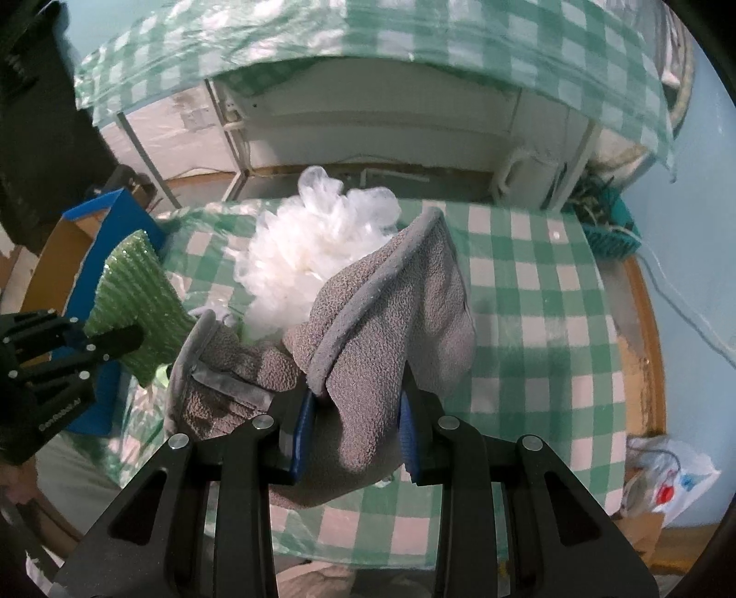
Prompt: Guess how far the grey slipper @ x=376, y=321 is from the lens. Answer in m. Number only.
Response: 0.108

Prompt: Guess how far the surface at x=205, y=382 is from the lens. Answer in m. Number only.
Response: 0.107

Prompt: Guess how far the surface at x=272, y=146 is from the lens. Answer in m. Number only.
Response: 0.849

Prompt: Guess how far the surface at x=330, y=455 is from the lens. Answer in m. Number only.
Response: 0.095

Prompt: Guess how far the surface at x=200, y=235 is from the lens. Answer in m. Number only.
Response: 0.339

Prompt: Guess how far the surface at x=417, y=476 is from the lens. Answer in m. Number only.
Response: 0.064

